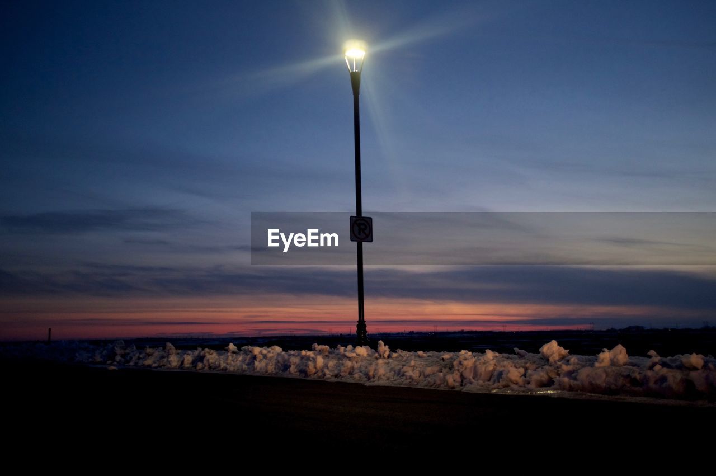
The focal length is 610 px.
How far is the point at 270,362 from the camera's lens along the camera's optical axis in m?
17.2

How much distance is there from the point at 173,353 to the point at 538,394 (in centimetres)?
1582

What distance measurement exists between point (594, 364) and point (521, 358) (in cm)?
268

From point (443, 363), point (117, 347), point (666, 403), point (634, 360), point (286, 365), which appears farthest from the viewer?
point (117, 347)

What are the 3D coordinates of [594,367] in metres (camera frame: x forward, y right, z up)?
(10.29, 3.98, -2.17)

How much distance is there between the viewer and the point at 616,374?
990 cm

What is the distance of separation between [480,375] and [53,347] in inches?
1092

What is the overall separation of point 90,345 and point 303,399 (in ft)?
83.0

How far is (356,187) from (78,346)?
72.5 feet

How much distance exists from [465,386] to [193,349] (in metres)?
21.6

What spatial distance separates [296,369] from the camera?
1606cm

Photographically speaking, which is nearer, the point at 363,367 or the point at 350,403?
the point at 350,403

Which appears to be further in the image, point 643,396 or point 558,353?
point 558,353

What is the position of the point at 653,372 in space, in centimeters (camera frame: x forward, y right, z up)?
(948, 458, -208)

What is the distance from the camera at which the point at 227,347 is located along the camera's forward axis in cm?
2283

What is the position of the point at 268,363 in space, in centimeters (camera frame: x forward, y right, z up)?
(1723, -251, -353)

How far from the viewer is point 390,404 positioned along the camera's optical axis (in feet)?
31.2

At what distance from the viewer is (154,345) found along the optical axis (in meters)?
37.3

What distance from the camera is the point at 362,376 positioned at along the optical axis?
45.4ft

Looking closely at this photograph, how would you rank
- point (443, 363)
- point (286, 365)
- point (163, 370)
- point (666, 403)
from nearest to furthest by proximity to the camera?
point (666, 403) < point (443, 363) < point (286, 365) < point (163, 370)

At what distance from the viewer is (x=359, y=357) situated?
15.9m

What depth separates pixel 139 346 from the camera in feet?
128

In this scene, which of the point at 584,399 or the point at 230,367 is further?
the point at 230,367
